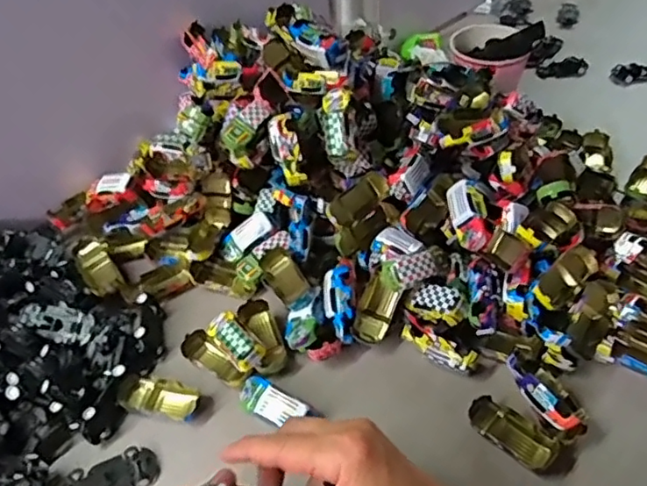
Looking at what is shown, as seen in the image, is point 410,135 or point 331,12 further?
point 331,12

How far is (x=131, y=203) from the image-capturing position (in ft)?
1.926

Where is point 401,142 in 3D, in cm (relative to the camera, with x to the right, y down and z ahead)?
(7.5, -9.5, 54.0)

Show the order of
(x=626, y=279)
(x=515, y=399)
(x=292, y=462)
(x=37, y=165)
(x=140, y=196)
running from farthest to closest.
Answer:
(x=37, y=165)
(x=140, y=196)
(x=626, y=279)
(x=515, y=399)
(x=292, y=462)

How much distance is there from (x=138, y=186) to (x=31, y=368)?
0.692 ft

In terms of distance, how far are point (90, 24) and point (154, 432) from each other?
45.0cm

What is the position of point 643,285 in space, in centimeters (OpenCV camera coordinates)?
(27.0, 3.6, 47.8)

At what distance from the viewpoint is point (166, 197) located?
0.586 metres

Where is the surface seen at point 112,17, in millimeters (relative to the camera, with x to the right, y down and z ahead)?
(-230, -247, 636)

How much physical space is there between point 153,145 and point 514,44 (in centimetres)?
40.8

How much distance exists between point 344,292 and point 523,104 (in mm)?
243

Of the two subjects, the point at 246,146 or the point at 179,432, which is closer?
the point at 179,432

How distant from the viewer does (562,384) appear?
16.51 inches

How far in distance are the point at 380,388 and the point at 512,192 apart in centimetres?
20.3

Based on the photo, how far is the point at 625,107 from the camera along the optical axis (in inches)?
28.24

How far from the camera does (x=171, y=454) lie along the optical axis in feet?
1.397

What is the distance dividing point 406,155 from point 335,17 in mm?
247

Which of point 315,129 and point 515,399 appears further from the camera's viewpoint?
point 315,129

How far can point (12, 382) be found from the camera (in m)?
0.425

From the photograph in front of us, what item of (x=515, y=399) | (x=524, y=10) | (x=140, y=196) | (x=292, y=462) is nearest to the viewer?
(x=292, y=462)

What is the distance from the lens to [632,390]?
16.78 inches

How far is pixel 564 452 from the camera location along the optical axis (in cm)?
39.7

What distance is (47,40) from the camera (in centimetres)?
63.8
